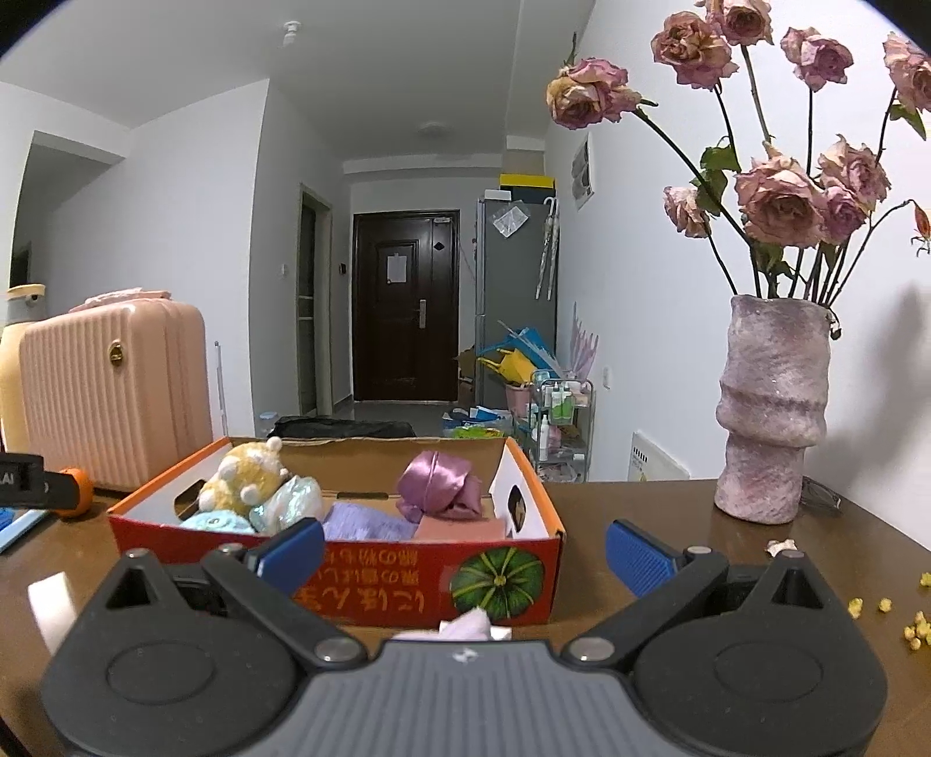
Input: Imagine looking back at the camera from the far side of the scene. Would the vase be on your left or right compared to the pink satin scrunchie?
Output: left
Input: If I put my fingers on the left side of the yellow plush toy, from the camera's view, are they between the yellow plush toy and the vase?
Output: no
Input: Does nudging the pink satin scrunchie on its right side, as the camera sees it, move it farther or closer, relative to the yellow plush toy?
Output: closer
